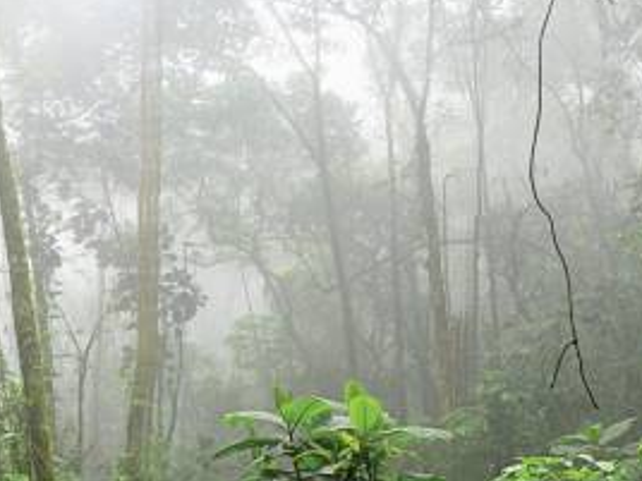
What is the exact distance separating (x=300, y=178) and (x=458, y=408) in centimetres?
1101

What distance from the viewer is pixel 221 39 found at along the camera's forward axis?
20.1 metres

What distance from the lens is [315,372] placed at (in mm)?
23888

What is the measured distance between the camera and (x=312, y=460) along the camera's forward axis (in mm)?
3919

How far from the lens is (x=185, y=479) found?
15.8 m

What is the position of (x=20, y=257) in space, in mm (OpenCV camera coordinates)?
(-1869, 93, 6461)

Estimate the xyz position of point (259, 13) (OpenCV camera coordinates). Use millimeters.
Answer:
(-1355, -4783, 23085)

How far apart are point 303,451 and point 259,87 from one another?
1894 cm

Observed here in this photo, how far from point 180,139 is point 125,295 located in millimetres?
4303

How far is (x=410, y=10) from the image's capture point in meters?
24.3

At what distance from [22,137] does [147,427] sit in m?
10.0

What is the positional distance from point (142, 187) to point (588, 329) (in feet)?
27.2

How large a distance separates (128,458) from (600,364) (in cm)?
941

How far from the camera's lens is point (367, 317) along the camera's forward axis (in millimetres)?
25816

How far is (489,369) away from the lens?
1706 cm

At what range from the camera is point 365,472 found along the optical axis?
3.91 m

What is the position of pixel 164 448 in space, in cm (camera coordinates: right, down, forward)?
(-220, 295, 1480)

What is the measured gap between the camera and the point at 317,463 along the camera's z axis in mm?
3918
